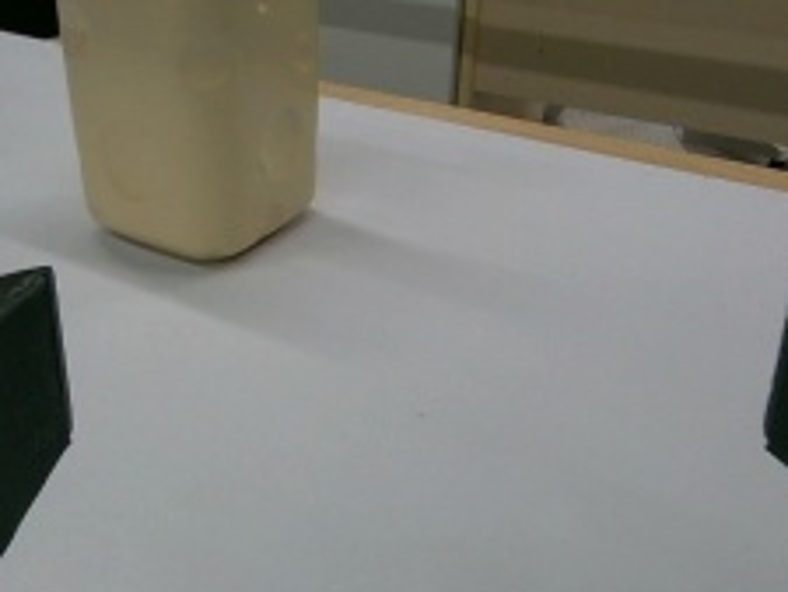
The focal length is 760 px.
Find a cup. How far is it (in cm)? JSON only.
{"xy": [190, 99], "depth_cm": 26.9}
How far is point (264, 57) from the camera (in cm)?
28.2
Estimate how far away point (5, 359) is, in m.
0.08
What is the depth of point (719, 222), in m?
0.35
